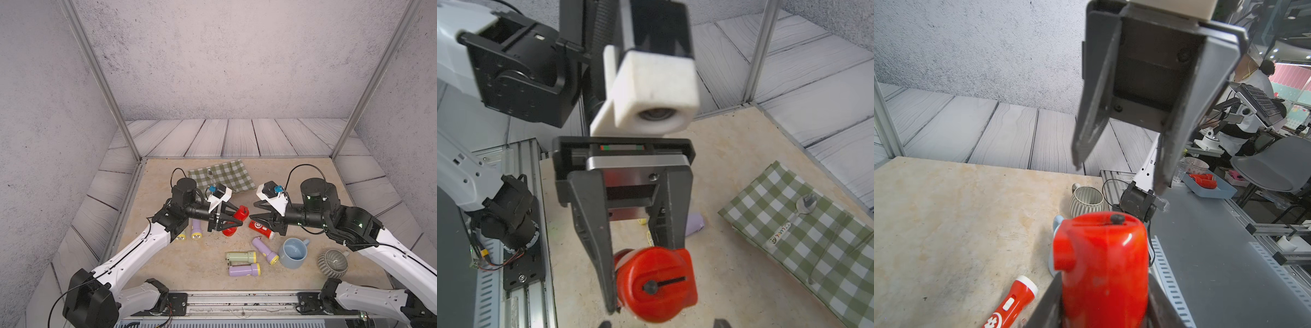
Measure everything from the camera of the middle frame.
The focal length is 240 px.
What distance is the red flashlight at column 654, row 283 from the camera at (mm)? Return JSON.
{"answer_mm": 110}
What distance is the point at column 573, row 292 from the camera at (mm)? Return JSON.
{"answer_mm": 424}
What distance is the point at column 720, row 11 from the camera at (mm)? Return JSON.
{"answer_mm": 660}
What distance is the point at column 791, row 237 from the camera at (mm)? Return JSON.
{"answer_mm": 471}
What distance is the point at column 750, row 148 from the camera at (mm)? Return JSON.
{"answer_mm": 662}
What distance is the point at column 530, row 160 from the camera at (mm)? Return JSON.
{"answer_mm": 643}
